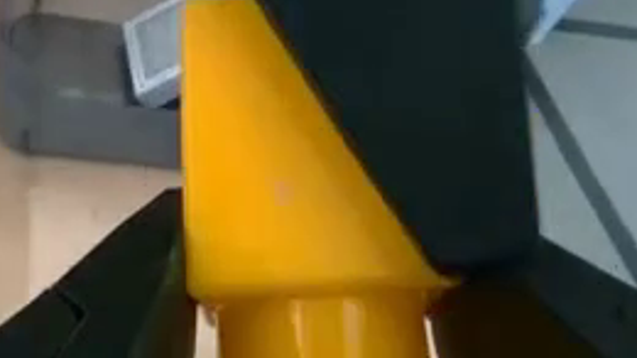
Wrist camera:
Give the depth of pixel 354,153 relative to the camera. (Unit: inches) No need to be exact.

3 in.

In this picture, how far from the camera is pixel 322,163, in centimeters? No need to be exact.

9 cm.

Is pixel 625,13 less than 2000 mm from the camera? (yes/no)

No.

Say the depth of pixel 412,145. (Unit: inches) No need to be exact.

3 in.

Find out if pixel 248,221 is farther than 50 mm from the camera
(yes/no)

Yes.

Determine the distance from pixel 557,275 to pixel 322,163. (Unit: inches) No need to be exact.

1 in.

